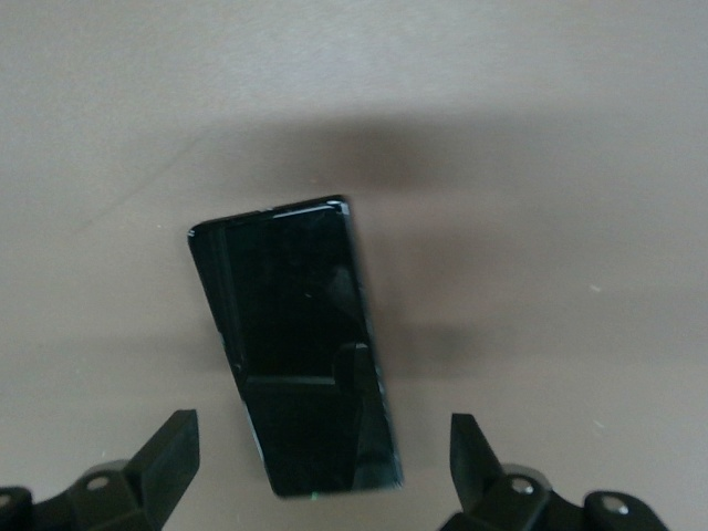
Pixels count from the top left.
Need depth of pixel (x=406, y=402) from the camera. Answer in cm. 22.3 centimetres.
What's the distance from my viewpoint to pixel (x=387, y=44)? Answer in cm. 16.5 centimetres.
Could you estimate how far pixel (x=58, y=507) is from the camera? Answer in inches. 4.0 inches.
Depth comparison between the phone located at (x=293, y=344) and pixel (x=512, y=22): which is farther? The phone located at (x=293, y=344).
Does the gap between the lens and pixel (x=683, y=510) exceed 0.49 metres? No.
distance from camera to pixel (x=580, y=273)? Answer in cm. 19.5 centimetres.
